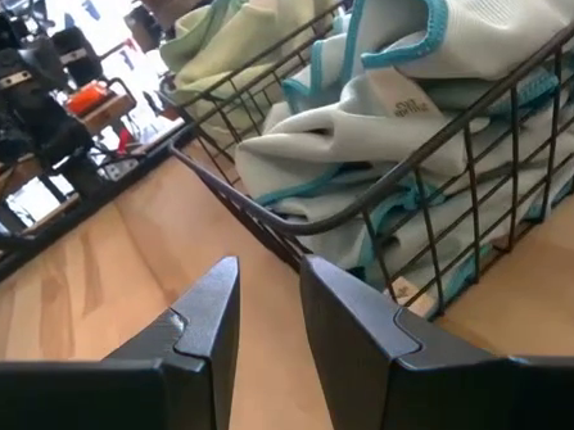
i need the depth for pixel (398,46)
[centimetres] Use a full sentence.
Pixel (398,46) has a depth from the camera of 17.8 cm.
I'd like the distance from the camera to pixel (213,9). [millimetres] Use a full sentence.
Looking through the camera, pixel (213,9) is about 522 mm away.
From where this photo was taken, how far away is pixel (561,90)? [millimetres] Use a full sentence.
Pixel (561,90) sits 205 mm from the camera.
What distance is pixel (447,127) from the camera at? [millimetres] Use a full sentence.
The depth of pixel (447,127) is 162 mm.
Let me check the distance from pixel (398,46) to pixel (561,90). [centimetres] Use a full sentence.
In the real scene, pixel (398,46) and pixel (561,90) are separated by 8.5 cm, point to point.
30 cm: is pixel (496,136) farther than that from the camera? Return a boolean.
False
